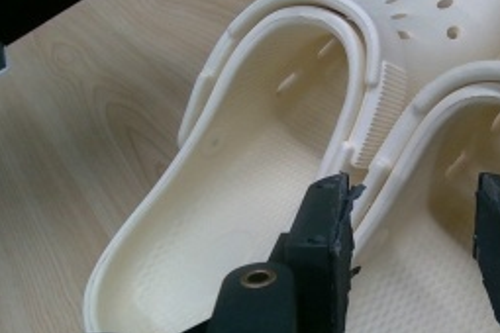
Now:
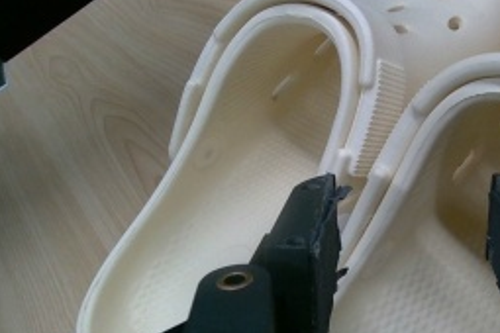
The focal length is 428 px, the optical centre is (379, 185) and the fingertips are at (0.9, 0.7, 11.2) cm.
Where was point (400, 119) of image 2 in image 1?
[400, 117]
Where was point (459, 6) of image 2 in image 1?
[458, 17]
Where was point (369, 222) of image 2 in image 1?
[368, 209]
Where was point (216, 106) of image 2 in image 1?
[225, 98]
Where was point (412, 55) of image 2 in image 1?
[413, 59]
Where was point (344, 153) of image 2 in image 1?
[347, 146]
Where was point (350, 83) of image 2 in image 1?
[356, 81]
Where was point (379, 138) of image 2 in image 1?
[380, 133]
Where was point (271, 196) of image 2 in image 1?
[273, 186]
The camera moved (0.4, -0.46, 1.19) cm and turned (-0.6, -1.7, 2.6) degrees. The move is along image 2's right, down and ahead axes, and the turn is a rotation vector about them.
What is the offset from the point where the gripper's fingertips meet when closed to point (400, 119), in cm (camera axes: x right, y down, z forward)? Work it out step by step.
Match in image 1: (400, 117)
Lens distortion: small
Corrected for the turn = (400, 117) rotated by (0.6, 1.7, -2.6) degrees = (410, 111)
Shift in x = 410 - 400 = 10 px
Pixels from centre = 410 - 379 = 31 px
Depth = (focal length * move right - pixels from centre * move ahead) / shift = (428 * 0.4 - 31 * 1.19) / 10 = (171.2 - 36.89) / 10 = 134.31 / 10 = 13.4 cm
Right of the camera = (x - centre x) * depth / focal length = (400 - 379) * 13.4 / 428 = 0.7 cm
Down from the camera = (y - centre y) * depth / focal length = (119 - 185) * 13.4 / 428 = -2.1 cm
Offset = (right, down, depth) - fingertips = (0.7, -2.1, 13.4) - (0.9, 0.7, 11.2) = (-0.2, -2.8, 2.2) cm
Would closing now pinch that exact spot? no
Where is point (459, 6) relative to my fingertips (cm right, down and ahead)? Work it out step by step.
Match in image 1: (458, 17)
Lens distortion: small
Corrected for the turn = (458, 17) rotated by (0.6, 1.7, -2.6) degrees = (464, 7)
Shift in x = 464 - 459 = 5 px, too small to triangulate
Depth ≈ 17.9 cm
Right of the camera = (x - centre x) * depth / focal length = (459 - 379) * 17.9 / 428 = 3.3 cm
Down from the camera = (y - centre y) * depth / focal length = (6 - 185) * 17.9 / 428 = -7.5 cm
Offset = (right, down, depth) - fingertips = (3.3, -7.5, 17.9) - (0.9, 0.7, 11.2) = (2.4, -8.2, 6.7) cm
Would closing now pinch that exact spot? no
